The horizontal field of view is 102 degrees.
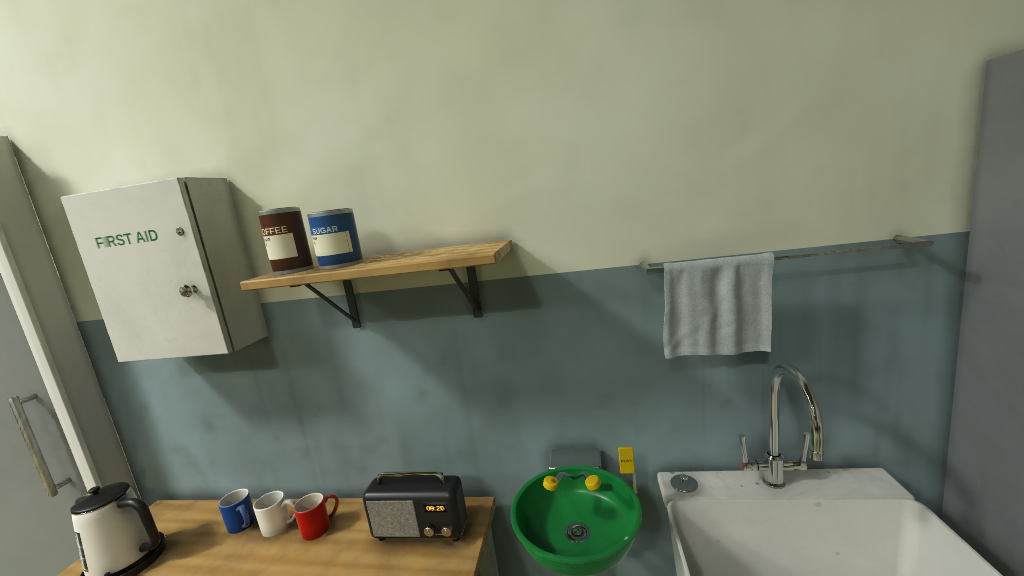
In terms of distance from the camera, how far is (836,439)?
1084 millimetres

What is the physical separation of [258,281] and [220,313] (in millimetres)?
258

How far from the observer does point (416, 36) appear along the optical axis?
1008mm

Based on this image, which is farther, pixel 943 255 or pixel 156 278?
pixel 156 278

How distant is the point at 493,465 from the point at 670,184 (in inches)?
36.27

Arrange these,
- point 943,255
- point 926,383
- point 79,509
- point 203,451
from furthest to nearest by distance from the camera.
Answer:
point 203,451 > point 79,509 > point 926,383 > point 943,255

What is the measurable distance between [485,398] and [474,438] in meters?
0.14

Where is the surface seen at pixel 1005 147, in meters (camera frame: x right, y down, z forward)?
(0.983, -0.280, 0.838)

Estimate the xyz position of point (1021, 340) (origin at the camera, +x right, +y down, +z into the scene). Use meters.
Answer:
(1.021, 0.105, 0.844)

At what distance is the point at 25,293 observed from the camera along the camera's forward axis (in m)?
1.22

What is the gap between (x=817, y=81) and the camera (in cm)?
91.1

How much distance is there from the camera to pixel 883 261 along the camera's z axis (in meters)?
0.97

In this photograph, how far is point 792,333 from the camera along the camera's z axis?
3.411 ft

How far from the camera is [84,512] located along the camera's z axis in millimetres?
1087

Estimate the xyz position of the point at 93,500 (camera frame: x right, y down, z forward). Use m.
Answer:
(-1.108, 0.562, 1.114)

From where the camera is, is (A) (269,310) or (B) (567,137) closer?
(B) (567,137)

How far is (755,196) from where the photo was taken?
0.98 meters

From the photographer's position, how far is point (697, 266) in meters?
0.94

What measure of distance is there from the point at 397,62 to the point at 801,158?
38.22 inches

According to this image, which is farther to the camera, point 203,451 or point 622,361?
point 203,451

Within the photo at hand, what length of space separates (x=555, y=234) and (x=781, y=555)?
974 millimetres

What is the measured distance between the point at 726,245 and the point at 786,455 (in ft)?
1.94

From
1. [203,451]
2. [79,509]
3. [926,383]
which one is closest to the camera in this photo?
[926,383]
